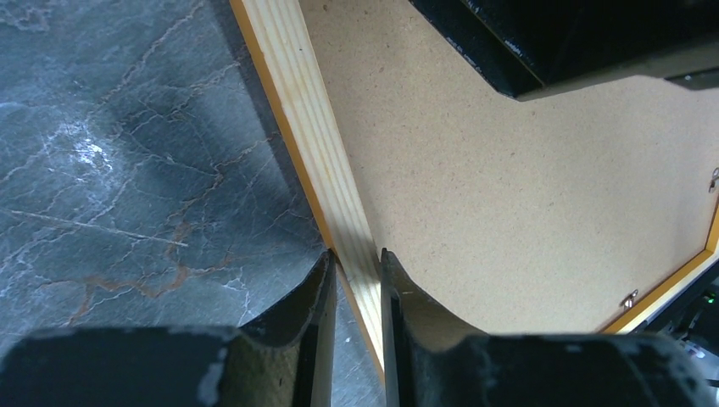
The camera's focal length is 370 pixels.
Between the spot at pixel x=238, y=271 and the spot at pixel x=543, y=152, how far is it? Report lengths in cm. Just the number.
15.3
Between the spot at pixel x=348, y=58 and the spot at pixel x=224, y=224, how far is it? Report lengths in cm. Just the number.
7.2
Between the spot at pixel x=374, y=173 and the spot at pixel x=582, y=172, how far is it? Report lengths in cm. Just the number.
13.5
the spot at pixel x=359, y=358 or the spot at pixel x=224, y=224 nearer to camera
spot at pixel x=224, y=224
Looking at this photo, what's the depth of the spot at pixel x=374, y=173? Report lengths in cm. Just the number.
14.1
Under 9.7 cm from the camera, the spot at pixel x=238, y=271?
no
